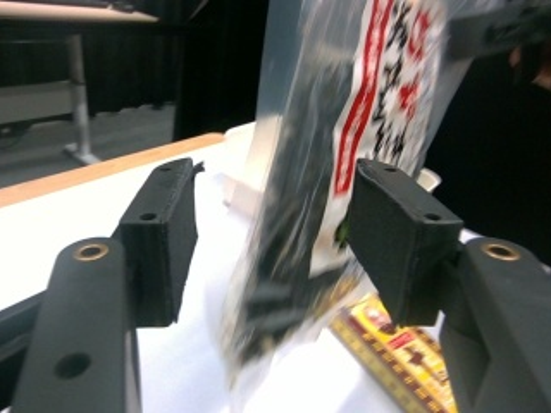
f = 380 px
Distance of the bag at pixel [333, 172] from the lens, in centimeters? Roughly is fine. The depth is 15 centimeters.
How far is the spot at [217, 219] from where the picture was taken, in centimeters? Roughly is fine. It's about 46 centimeters away.
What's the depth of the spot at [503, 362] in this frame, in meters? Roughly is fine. Its depth is about 0.06 meters.
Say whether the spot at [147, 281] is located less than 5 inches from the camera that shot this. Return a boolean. True
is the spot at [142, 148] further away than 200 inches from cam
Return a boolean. False
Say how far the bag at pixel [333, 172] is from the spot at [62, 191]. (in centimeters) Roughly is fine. Looks like 41 centimeters.
